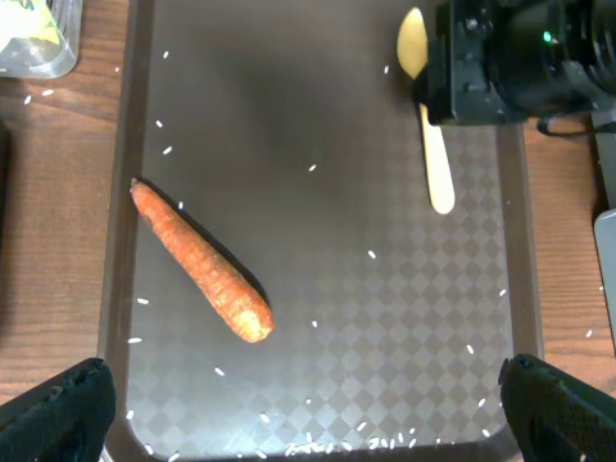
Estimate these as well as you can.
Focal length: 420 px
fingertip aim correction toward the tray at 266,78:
0.028 m to the left, 0.038 m up
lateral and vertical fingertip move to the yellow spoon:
0.082 m to the right, 0.060 m up
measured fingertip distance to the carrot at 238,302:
0.159 m
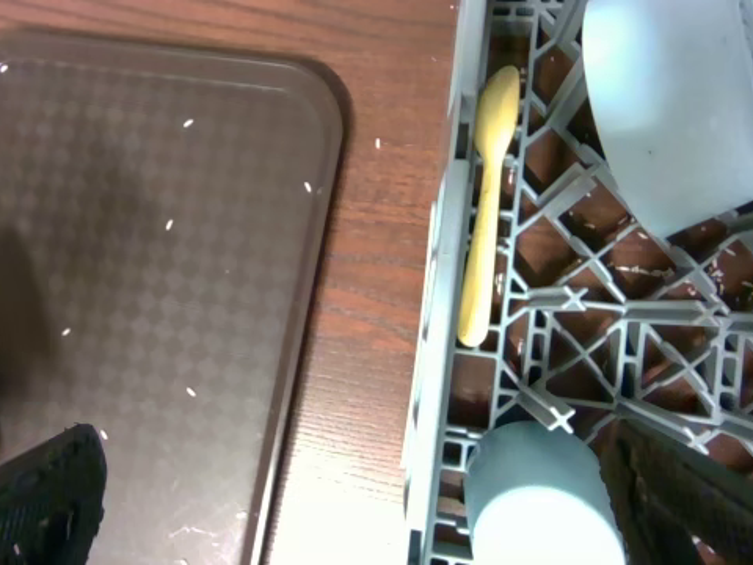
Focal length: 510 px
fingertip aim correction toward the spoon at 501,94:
0.084 m to the right, 0.048 m up
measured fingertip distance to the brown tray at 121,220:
0.308 m
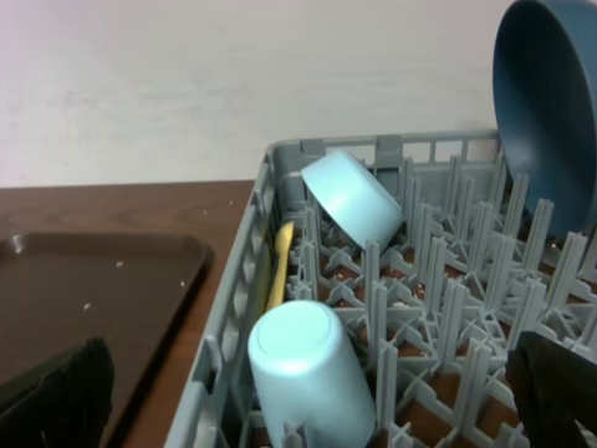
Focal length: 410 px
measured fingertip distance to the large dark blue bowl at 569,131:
0.391 m
